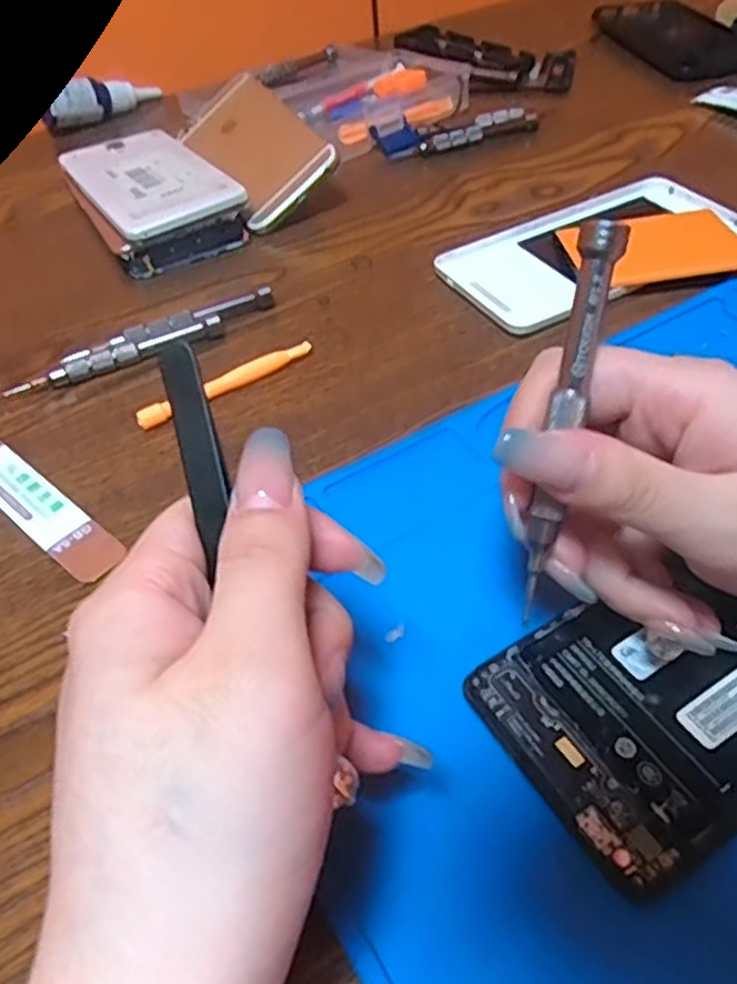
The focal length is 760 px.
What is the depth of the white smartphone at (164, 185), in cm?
46.0
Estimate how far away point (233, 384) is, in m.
0.34
